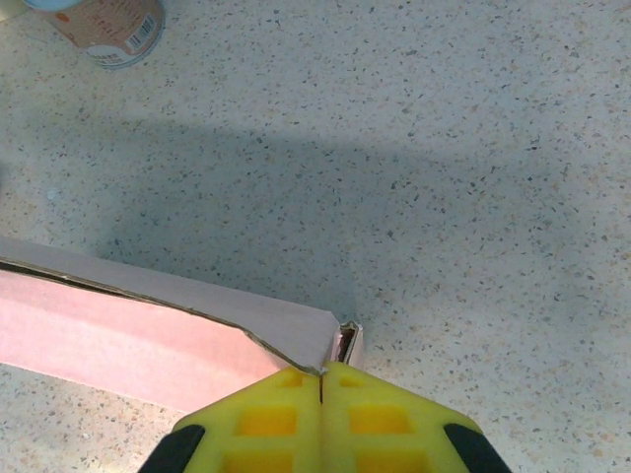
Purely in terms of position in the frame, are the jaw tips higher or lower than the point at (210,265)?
lower
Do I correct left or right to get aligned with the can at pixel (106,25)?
left
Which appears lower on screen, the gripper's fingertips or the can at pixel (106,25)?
the gripper's fingertips
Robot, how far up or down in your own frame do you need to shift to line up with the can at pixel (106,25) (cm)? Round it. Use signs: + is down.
-9
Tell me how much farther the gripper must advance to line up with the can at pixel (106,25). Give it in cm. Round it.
24
